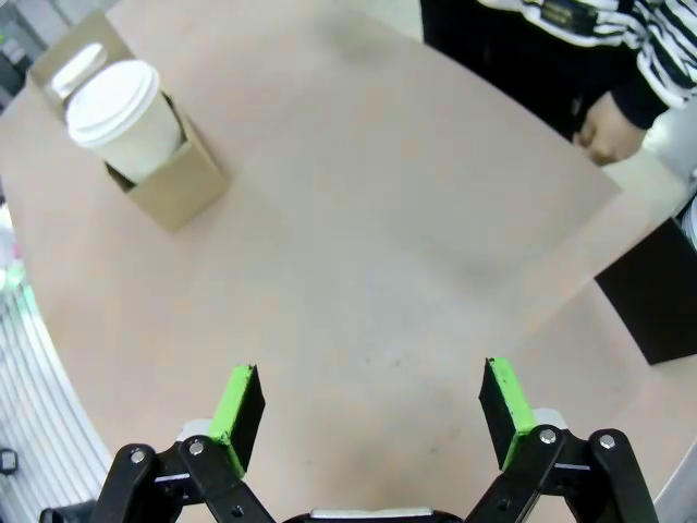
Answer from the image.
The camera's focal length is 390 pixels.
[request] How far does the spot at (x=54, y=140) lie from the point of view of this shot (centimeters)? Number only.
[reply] 50.1
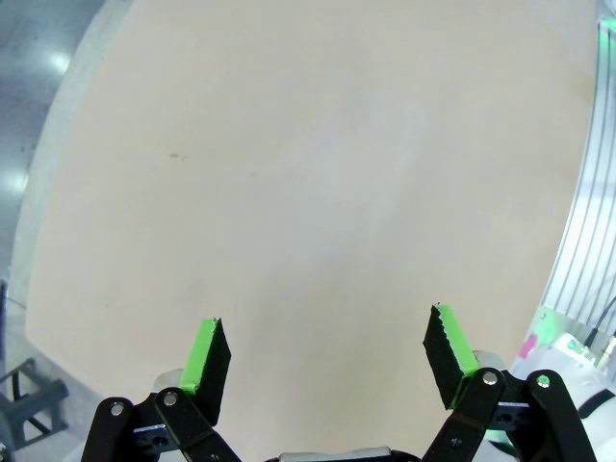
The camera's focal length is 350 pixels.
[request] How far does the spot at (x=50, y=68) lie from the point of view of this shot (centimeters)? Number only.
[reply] 133.0
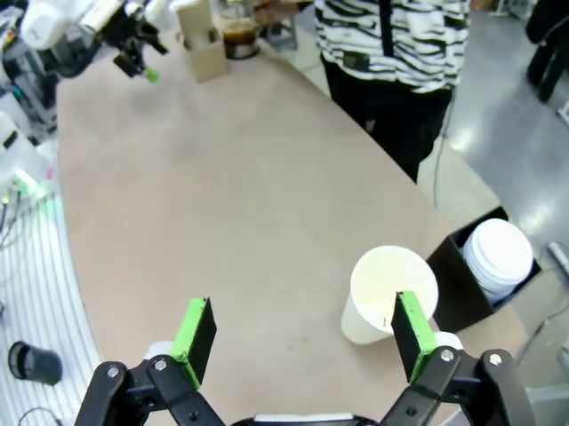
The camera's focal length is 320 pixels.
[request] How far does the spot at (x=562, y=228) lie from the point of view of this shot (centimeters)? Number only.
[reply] 149.1
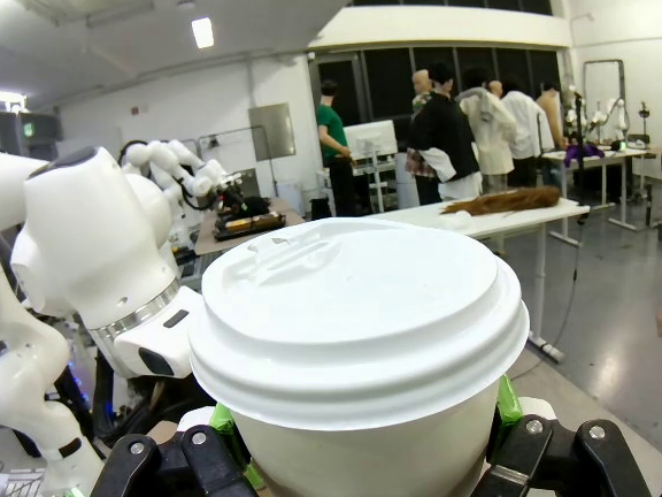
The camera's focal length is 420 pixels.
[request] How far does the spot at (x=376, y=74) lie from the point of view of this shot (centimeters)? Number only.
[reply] 647.0
